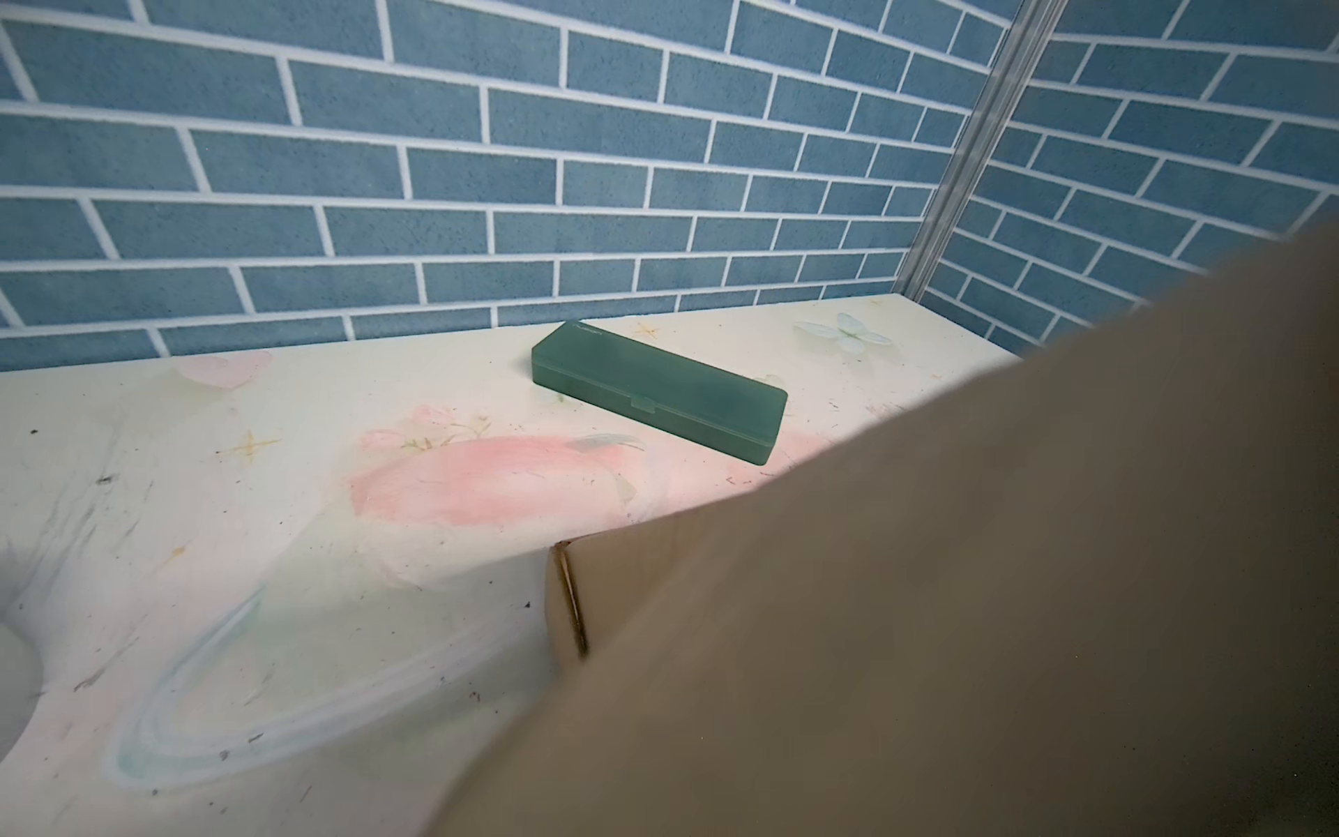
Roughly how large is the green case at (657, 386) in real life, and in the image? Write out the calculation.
Real size ~ 19.8 cm
Edges: (537, 343), (779, 430)
Size in the image = sqrt((779 - 537)**2 + (430 - 343)**2) = 257 px
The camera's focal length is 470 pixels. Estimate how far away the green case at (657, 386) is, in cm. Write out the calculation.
Distance = focal length * real size / size in the image = 470 * 19.8 / 257 = 36.2 cm
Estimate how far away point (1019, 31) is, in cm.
57.5
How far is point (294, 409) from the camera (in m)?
0.315
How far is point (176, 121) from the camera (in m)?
0.299
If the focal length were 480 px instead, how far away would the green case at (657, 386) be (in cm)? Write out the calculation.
Distance = focal length * real size / size in the image = 480 * 19.8 / 257 = 37.0 cm
